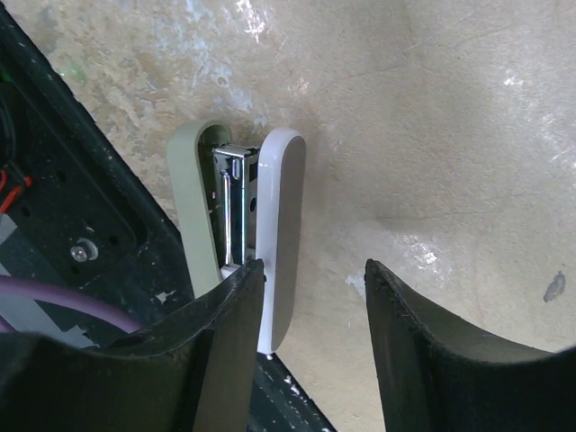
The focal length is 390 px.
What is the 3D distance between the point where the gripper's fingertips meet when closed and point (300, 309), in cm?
5.4

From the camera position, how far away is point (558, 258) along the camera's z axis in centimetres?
14.3

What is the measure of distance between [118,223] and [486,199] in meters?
0.172

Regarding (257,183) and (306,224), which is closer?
(257,183)

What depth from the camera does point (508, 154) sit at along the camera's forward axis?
0.446 feet

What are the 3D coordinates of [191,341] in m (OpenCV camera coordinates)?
(-0.018, 0.024, 0.074)

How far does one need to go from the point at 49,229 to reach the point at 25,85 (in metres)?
0.076

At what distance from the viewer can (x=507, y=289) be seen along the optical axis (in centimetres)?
15.6

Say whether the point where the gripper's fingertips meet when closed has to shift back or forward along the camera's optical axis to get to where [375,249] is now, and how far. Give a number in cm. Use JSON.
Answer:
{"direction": "forward", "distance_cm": 2.3}

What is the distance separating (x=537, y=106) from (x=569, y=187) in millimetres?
32

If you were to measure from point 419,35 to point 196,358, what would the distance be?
124 mm

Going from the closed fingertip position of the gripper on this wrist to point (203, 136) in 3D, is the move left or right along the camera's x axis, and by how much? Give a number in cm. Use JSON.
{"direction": "left", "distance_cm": 4.1}

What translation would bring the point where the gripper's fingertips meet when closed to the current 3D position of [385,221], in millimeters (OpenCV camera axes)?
(33, -26, 16)

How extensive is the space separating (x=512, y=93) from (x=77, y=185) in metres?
0.198

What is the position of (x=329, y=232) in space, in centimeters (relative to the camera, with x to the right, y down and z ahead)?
(1.9, 0.7, 17.5)

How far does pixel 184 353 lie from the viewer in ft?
0.215

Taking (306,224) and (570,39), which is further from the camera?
(306,224)

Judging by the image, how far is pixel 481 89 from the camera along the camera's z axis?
13.1cm

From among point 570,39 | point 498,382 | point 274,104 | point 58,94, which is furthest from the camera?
point 58,94

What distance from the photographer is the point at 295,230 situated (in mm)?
170

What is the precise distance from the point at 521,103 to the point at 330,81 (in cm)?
6.8

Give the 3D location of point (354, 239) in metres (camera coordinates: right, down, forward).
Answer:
(0.030, 0.011, 0.172)

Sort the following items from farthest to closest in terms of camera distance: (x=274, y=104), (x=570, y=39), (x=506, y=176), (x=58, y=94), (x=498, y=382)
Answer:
(x=58, y=94) → (x=274, y=104) → (x=506, y=176) → (x=570, y=39) → (x=498, y=382)

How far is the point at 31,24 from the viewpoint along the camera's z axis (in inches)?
7.36

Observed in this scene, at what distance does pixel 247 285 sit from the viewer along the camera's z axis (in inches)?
4.58

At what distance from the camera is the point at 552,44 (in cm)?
11.9

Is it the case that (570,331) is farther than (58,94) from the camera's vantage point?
No
